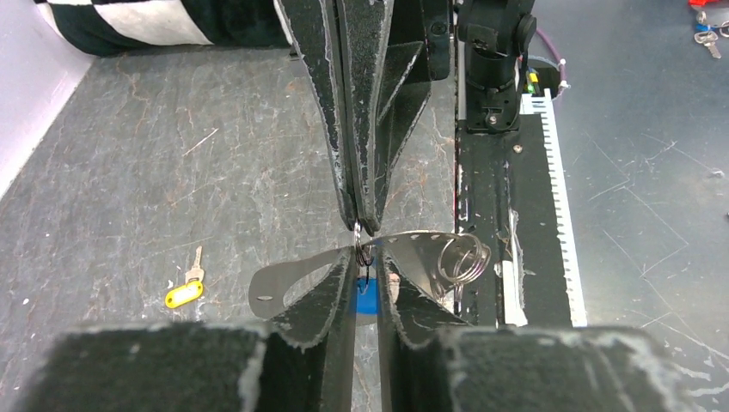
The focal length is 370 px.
how far the gold key at pixel [196, 274] from gripper fingers
Options: 27.5 cm | 39.0 cm
Answer:
39.0 cm
